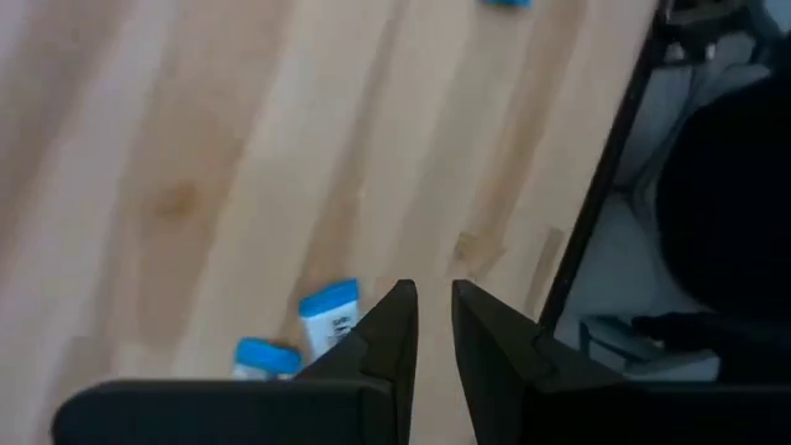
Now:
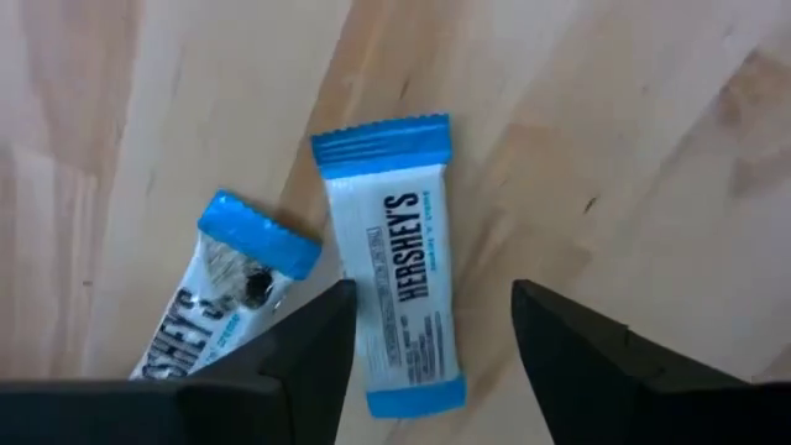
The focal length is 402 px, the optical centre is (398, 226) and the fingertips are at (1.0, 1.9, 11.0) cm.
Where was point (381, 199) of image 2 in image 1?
[331, 322]
